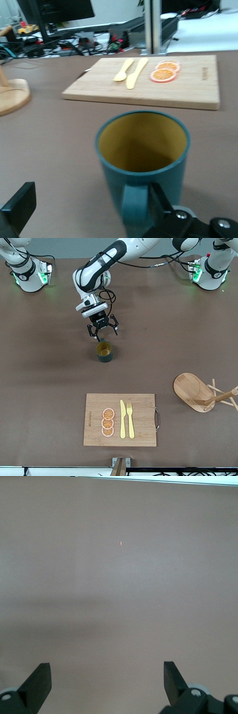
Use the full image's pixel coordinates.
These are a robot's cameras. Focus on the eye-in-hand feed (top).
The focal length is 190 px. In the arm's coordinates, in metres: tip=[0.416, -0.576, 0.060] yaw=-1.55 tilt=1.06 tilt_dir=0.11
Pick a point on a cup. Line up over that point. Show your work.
Cup: at (162, 181)
Going straight down, the gripper lands at: (105, 231)
Offset right in the picture ≈ 0.059 m
Offset up in the picture ≈ -0.004 m
Picture right, in the arm's axes = (cos(yaw), sin(yaw)) = (cos(-1.55), sin(-1.55)) = (0.021, -1.000)
Picture up, in the arm's axes = (-sin(yaw), cos(yaw)) = (1.000, 0.021)
Move = offset right × picture right + offset up × picture up = 0.059 × (0.021, -1.000) + (-0.004) × (1.000, 0.021) = (-0.003, -0.059) m
Target = tip + move = (0.416, -0.576) + (-0.003, -0.059) = (0.413, -0.635) m
Distance to move = √((-0.003)² + (-0.059)²) = 0.059 m
Lined up already (within 0.02 m)? 0.059 ≥ 0.02, so no
